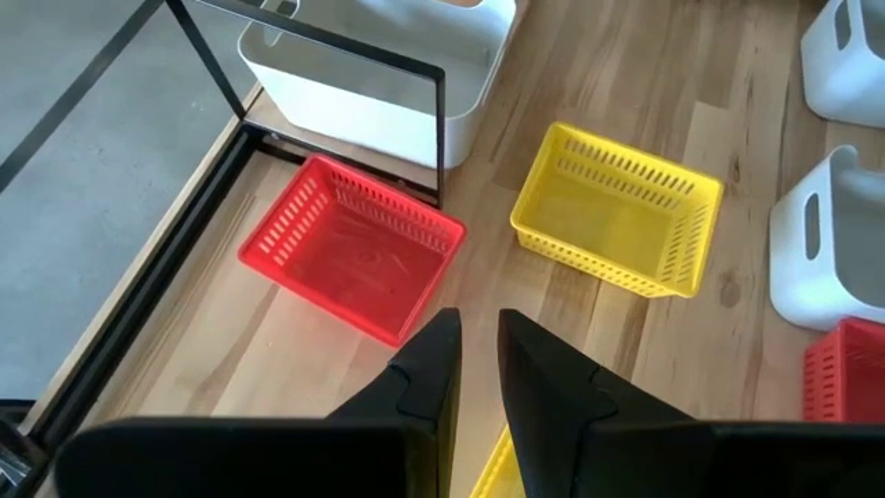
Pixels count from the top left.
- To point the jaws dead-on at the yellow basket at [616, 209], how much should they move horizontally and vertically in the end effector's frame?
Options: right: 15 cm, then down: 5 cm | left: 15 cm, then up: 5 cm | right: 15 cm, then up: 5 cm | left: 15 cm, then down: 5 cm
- right: 15 cm, then down: 5 cm
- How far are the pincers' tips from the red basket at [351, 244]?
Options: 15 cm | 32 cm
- 32 cm
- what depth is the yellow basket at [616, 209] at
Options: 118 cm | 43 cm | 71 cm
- 43 cm
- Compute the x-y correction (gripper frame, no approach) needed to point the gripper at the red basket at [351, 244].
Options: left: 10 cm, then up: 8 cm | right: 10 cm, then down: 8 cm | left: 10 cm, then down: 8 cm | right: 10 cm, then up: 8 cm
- left: 10 cm, then down: 8 cm
